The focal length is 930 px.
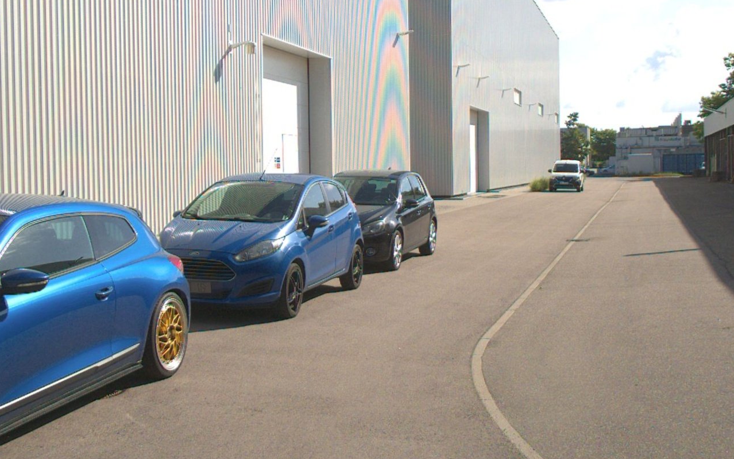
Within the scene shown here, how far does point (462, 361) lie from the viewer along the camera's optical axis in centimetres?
789

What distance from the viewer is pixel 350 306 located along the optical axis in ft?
35.3

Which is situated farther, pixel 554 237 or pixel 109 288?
pixel 554 237

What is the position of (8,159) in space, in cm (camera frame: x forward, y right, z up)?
(1238, -489, 91)

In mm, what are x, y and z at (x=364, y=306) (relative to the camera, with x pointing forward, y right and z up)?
(10803, -31, -846)

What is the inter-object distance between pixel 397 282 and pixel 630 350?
5.44 metres

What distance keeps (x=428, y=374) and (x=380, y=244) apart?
264 inches

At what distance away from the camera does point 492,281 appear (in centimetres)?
1336

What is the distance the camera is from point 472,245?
1925 cm

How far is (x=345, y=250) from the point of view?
1164cm

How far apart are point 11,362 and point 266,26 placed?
17.0 metres

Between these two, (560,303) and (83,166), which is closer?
(560,303)

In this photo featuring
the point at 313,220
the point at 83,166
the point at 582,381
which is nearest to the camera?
the point at 582,381

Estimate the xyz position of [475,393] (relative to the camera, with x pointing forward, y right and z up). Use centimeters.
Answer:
(680, 77, -112)

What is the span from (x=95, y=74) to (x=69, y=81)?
29.8 inches

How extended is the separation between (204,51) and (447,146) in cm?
2601

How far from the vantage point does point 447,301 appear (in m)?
11.3

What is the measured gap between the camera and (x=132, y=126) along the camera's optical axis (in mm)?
15555

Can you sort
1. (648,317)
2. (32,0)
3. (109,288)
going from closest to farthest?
(109,288) → (648,317) → (32,0)

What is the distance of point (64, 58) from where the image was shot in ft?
44.7

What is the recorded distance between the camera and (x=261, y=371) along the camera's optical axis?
7.39 m

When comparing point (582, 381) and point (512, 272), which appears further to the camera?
point (512, 272)

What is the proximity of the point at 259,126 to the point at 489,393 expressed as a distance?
49.1 ft
